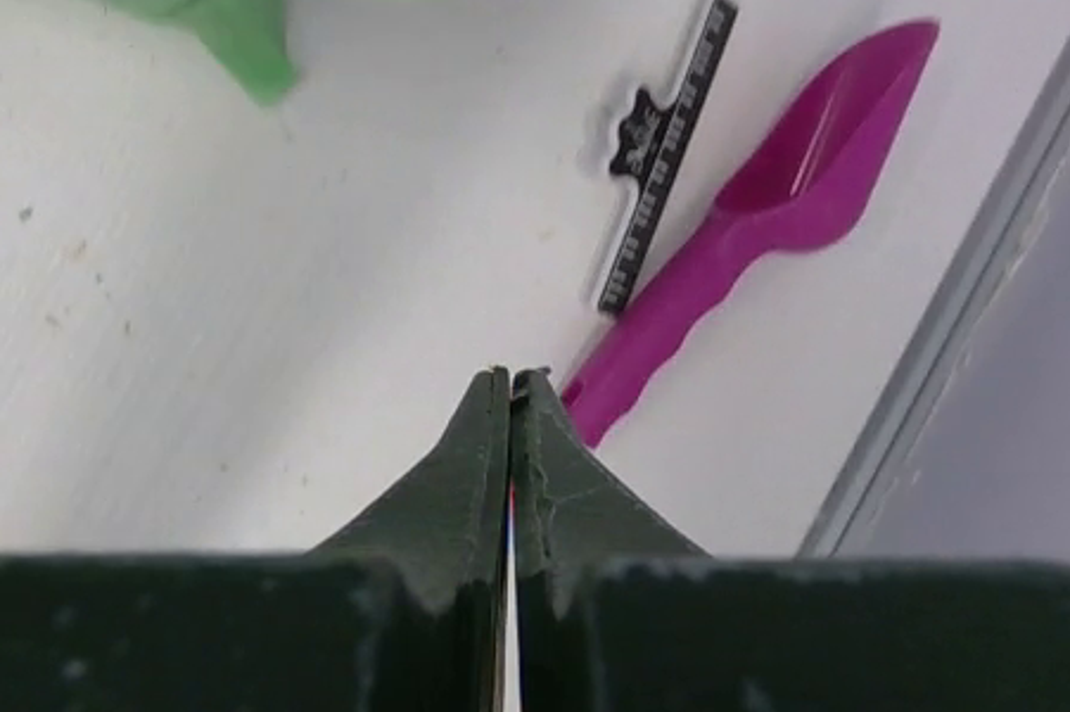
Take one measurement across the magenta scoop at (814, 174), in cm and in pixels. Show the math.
Physical span ≈ 22.1 cm
Endpoints: (599, 440), (937, 24)
Span in pixels = √((937 − 599)² + (440 − 24)²) = 536 px
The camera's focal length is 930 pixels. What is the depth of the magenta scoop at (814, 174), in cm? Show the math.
Depth = focal length × physical span / span in pixels = 930 × 22.1 / 536 = 38.3 cm
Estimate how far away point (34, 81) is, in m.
0.33
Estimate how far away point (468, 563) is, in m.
0.08
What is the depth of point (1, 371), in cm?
33.6
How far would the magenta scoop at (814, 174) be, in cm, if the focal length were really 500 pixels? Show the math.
Depth = focal length × physical span / span in pixels = 500 × 22.1 / 536 = 20.6 cm
